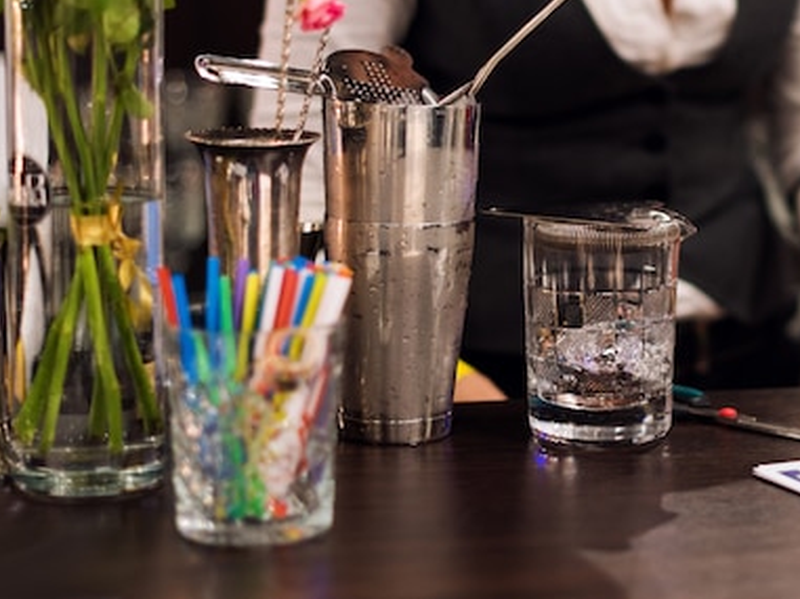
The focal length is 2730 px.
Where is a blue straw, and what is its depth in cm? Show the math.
Position in the image: (185, 328)
Endpoints: (177, 274), (192, 381)
Span in the image = sqrt((192 - 177)**2 + (381 - 274)**2) = 108 px
Actual span ~ 5.0 cm
Distance from the camera = focal length * actual span / span in the image = 2730 * 5.0 / 108 = 126.4 cm
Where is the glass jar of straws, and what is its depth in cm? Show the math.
Position in the image: (255, 402)
Endpoints: (244, 545), (274, 263)
Span in the image = sqrt((274 - 244)**2 + (545 - 263)**2) = 284 px
Actual span ~ 13.2 cm
Distance from the camera = focal length * actual span / span in the image = 2730 * 13.2 / 284 = 126.9 cm
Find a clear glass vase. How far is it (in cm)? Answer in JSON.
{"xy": [85, 238], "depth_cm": 133.6}
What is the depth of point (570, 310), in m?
1.45
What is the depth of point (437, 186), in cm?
144.3
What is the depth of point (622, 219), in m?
1.47
